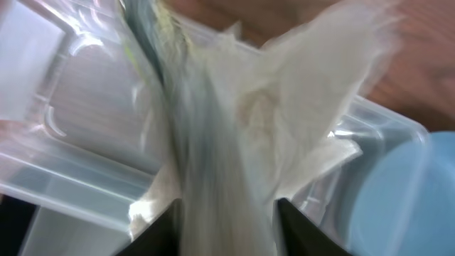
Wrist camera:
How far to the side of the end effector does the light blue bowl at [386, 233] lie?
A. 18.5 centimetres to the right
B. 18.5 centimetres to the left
A
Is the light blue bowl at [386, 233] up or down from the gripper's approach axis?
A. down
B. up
A
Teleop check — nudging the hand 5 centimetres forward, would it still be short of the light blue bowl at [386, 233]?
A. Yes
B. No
A
